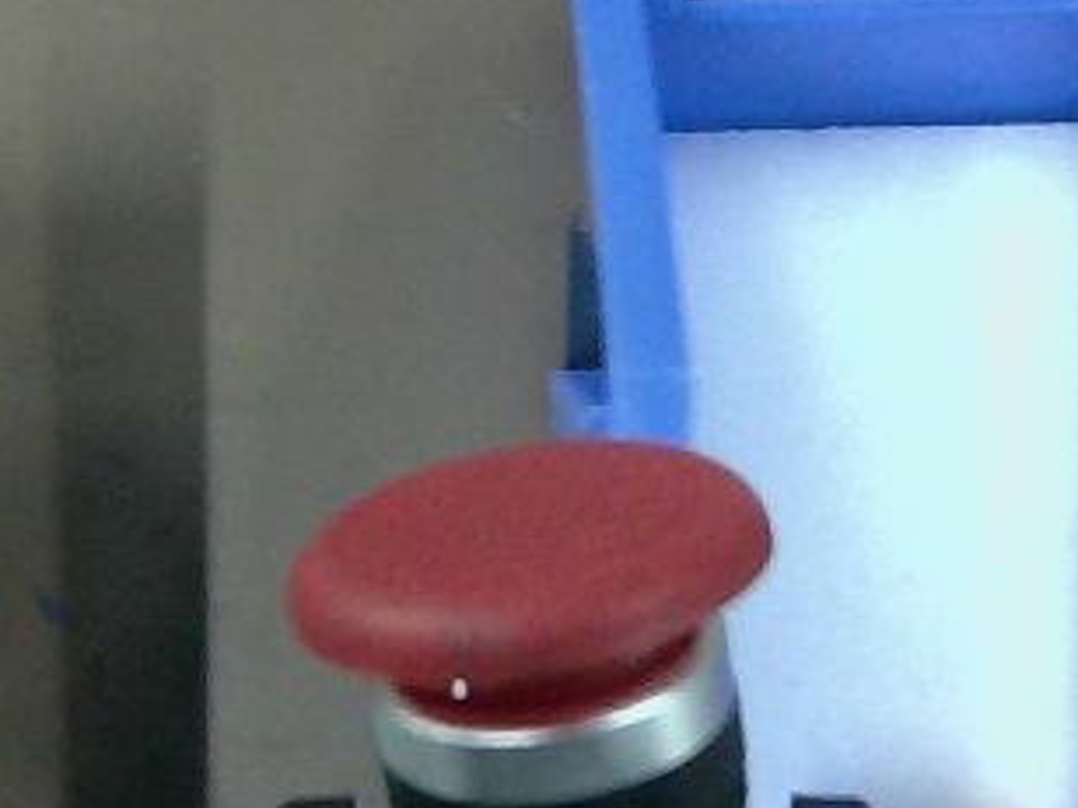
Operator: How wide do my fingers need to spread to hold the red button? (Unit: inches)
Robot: Approx. 1.5 inches.
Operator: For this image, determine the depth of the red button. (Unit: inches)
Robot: Approx. 5.1 inches.
